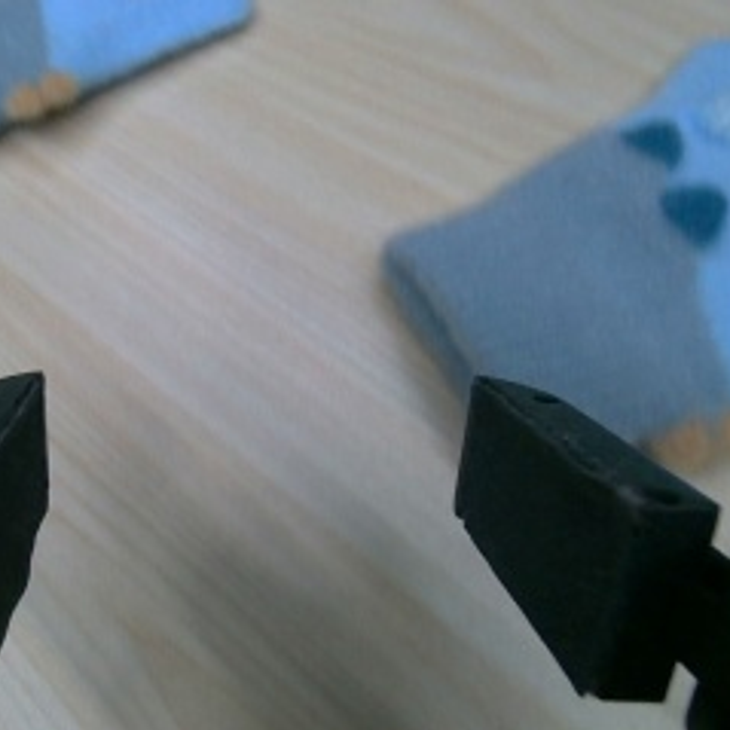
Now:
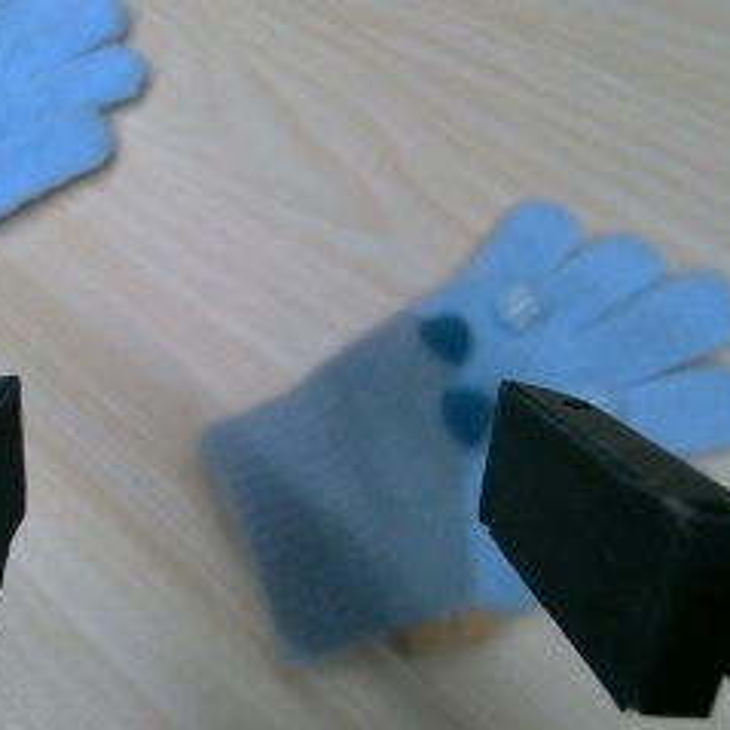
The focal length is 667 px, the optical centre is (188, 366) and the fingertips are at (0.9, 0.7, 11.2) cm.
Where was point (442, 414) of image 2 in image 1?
[663, 215]
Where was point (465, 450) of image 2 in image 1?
[697, 249]
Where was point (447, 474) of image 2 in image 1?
[678, 275]
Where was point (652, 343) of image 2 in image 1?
out of view
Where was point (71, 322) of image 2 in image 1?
[217, 164]
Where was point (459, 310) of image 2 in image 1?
[667, 117]
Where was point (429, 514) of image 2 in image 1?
[659, 317]
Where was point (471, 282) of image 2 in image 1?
[666, 101]
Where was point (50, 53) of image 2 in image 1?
out of view
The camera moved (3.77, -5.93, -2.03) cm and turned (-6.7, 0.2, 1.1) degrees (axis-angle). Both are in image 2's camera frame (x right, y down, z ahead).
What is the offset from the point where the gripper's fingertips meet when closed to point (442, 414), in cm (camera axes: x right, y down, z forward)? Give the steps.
Match in image 1: (663, 215)
Lens distortion: small
Corrected for the turn = (663, 215) rotated by (6.7, -0.2, -1.1) degrees = (672, 121)
Parallax in y = 121 - 414 = -293 px
Pixels from centre = 121 - 366 = -245 px
Depth = (focal length * move down - pixels from centre * move ahead) / parallax = (667 * (-5.93) - (-245) * (-2.03)) / (-293) = (-3955.31 - 497.35) / (-293) = -4452.66 / (-293) = 15.2 cm
Right of the camera = (x - centre x) * depth / focal length = (442 - 188) * 15.2 / 667 = 5.8 cm
Down from the camera = (y - centre y) * depth / focal length = (414 - 366) * 15.2 / 667 = 1.1 cm
Offset = (right, down, depth) - fingertips = (5.8, 1.1, 15.2) - (0.9, 0.7, 11.2) = (4.9, 0.4, 4.0) cm
Would closing now pinch that exact spot? no
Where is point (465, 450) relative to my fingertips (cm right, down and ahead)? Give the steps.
Match in image 1: (697, 249)
Lens distortion: small
Corrected for the turn = (697, 249) rotated by (6.7, -0.2, -1.1) degrees = (705, 157)
Parallax in y = 157 - 450 = -293 px
Pixels from centre = 157 - 366 = -209 px
Depth = (focal length * move down - pixels from centre * move ahead) / parallax = (667 * (-5.93) - (-209) * (-2.03)) / (-293) = (-3955.31 - 424.27) / (-293) = -4379.58 / (-293) = 14.9 cm
Right of the camera = (x - centre x) * depth / focal length = (465 - 188) * 14.9 / 667 = 6.2 cm
Down from the camera = (y - centre y) * depth / focal length = (450 - 366) * 14.9 / 667 = 1.9 cm
Offset = (right, down, depth) - fingertips = (6.2, 1.9, 14.9) - (0.9, 0.7, 11.2) = (5.3, 1.2, 3.7) cm
Would closing now pinch that exact spot? no
